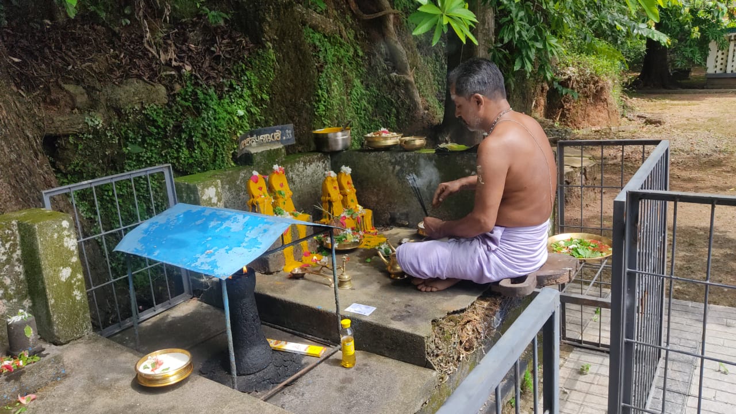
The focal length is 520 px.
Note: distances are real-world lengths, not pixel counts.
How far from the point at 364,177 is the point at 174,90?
248cm

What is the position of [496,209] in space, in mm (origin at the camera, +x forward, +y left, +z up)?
(3836, -952, -19)

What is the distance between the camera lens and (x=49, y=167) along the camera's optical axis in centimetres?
507

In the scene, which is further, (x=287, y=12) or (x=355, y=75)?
(x=355, y=75)

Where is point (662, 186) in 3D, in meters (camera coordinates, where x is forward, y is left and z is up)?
(4.06, -2.31, 0.16)

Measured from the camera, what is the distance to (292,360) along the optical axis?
4008 mm

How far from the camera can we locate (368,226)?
627 cm

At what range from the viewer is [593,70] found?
48.6 feet

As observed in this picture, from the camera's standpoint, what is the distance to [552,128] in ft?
43.2

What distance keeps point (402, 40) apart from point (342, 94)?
335 cm

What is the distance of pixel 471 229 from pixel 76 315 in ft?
9.34

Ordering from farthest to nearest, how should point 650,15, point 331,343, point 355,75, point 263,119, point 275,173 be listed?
point 355,75 → point 263,119 → point 275,173 → point 331,343 → point 650,15

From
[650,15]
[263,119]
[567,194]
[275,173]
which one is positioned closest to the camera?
[650,15]

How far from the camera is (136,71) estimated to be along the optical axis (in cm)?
592

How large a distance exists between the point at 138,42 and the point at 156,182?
1.65 m

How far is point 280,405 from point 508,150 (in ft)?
7.76

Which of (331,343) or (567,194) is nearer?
(331,343)

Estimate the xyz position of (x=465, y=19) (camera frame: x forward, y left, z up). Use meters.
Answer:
(3.21, -0.60, 1.16)

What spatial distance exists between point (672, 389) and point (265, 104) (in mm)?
5208

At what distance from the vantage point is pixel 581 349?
514cm

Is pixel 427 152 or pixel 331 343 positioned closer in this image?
pixel 331 343

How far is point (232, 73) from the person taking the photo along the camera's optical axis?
632cm

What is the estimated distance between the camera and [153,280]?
6031mm
